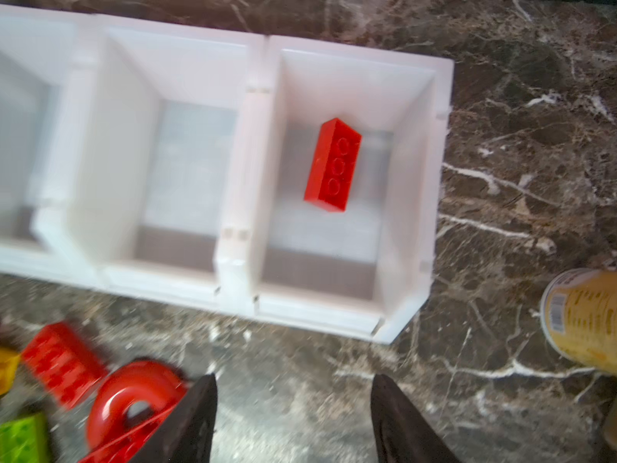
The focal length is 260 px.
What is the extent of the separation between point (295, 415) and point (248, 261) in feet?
0.493

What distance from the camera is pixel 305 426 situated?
22.3cm

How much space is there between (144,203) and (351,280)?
201 millimetres

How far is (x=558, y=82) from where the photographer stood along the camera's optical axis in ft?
0.848

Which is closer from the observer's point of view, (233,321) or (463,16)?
(233,321)

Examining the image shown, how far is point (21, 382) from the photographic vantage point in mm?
222

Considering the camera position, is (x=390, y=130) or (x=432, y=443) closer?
(x=432, y=443)

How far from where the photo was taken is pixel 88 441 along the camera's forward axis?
0.684 ft

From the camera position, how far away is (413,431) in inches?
2.71

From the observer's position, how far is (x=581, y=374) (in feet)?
0.766

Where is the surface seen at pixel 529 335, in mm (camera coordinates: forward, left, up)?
(236, -190, -84)

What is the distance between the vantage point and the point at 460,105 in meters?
0.253

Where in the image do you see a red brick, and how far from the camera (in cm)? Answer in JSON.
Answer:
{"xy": [332, 164], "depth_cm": 21.1}

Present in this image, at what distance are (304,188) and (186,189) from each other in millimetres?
110

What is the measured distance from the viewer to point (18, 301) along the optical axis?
0.227m

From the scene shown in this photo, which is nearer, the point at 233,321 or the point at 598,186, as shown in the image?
the point at 233,321

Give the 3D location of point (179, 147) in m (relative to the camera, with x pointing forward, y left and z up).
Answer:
(0.238, 0.122, 0.074)
